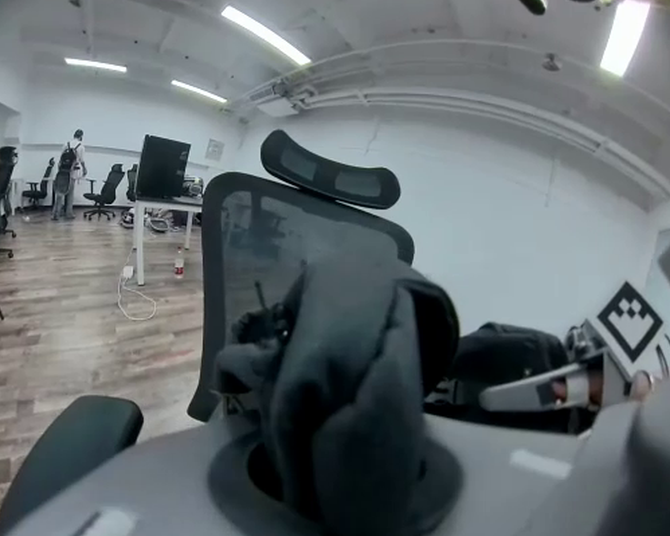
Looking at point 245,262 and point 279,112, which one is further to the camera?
point 279,112

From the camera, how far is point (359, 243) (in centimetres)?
49.9

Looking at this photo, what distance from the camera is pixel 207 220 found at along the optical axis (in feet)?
1.162

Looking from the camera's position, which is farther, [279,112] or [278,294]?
[279,112]

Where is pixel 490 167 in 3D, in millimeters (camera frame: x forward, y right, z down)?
(2022, 1854, -1249)

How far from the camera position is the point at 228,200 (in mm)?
379

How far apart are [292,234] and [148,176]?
174.2cm

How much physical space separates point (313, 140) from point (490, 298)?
3834 millimetres

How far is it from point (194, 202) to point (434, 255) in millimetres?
2638

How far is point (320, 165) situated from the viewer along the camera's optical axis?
0.514 m

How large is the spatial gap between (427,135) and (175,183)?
3.016 m

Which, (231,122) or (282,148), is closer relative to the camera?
(282,148)

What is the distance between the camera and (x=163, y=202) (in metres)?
1.300

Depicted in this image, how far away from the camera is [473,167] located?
2.144m

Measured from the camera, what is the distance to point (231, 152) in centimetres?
502.8

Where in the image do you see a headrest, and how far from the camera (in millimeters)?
(332,173), 521 millimeters

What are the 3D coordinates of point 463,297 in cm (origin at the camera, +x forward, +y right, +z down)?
(213.9, 150.5, 31.1)

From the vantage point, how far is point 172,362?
83.2cm
